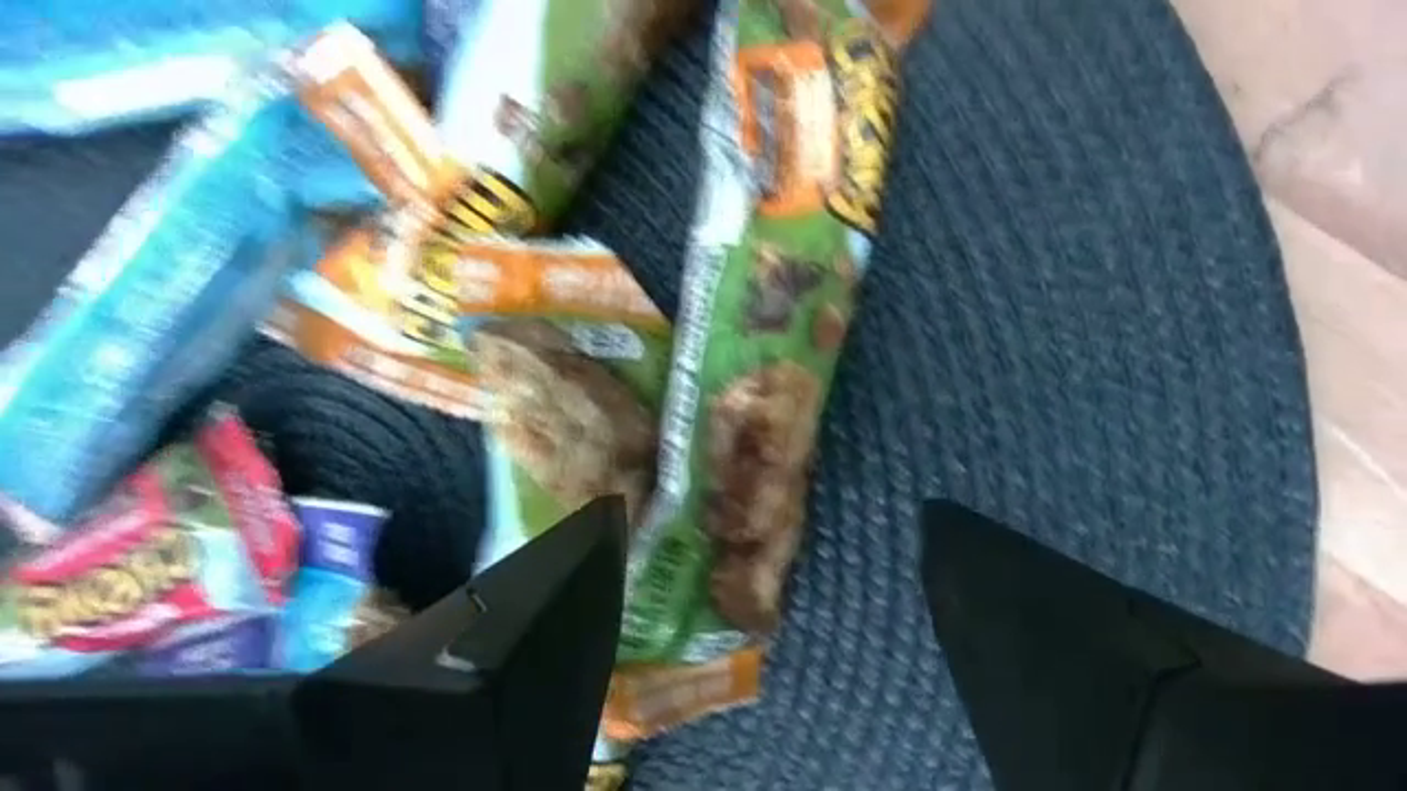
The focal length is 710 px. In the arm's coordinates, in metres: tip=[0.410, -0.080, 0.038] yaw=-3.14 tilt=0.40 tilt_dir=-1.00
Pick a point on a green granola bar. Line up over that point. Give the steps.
Green granola bar: at (761, 418)
Going straight down, the gripper lands at: (777, 523)
Offset right in the image ~ -0.002 m
Offset up in the image ~ 0.016 m
Image right, in the arm's axes = (cos(yaw), sin(yaw)) = (cos(-3.14), sin(-3.14)) = (-1.000, -0.002)
Image up, in the arm's axes = (-sin(yaw), cos(yaw)) = (0.002, -1.000)
Move = offset right * image right + offset up * image up = -0.002 * (-1.000, -0.002) + 0.016 * (0.002, -1.000) = (0.002, -0.016) m
Target = tip + move = (0.410, -0.080) + (0.002, -0.016) = (0.412, -0.096) m
Distance to move = sqrt(0.002**2 + (-0.016)**2) = 0.016 m
Lined up to begin with (within 0.02 m)? 0.016 < 0.02, so yes
